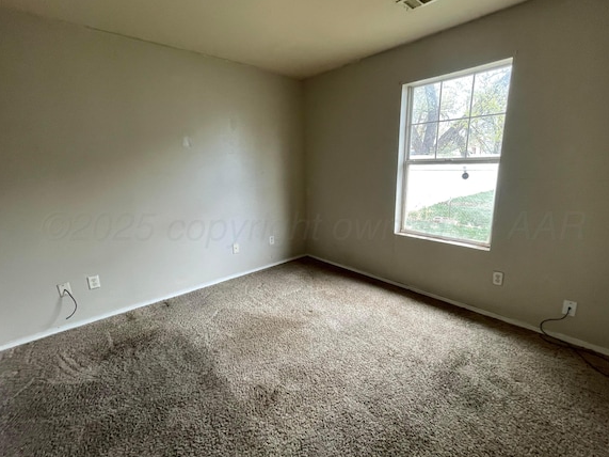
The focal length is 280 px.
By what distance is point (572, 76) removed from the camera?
1.77 m

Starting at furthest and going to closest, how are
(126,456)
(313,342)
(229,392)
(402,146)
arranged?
(402,146)
(313,342)
(229,392)
(126,456)

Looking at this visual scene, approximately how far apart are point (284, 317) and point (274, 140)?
218 cm

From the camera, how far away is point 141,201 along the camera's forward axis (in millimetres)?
2634

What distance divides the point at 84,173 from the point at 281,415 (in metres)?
2.36

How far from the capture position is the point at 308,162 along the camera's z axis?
383 centimetres

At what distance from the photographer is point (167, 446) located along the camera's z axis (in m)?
1.33

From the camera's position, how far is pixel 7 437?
142 cm

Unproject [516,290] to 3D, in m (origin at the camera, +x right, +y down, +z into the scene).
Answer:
(1.73, 0.51, 2.20)

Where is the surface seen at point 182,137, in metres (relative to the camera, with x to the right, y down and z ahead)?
(-1.19, -0.90, 2.79)

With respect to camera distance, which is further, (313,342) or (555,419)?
(313,342)

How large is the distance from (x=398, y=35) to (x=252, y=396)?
2.99m

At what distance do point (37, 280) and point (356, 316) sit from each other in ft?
8.39

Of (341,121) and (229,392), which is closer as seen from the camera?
(229,392)

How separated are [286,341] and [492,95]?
2520 millimetres

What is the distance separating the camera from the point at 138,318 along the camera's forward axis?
251cm

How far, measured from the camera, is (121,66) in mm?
2404

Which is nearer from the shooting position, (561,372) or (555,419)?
(555,419)

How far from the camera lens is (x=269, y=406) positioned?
154 cm

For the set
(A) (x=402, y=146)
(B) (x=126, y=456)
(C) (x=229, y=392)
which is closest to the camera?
(B) (x=126, y=456)

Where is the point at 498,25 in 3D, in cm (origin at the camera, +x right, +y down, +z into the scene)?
(145, -151, 202)

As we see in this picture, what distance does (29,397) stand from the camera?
167cm

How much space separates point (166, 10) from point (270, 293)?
8.17ft
